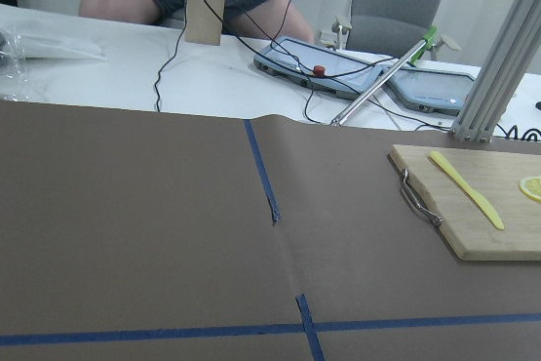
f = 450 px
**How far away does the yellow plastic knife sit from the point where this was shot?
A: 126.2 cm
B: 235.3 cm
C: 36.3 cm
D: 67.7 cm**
D

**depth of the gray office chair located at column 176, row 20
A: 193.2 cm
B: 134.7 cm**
B

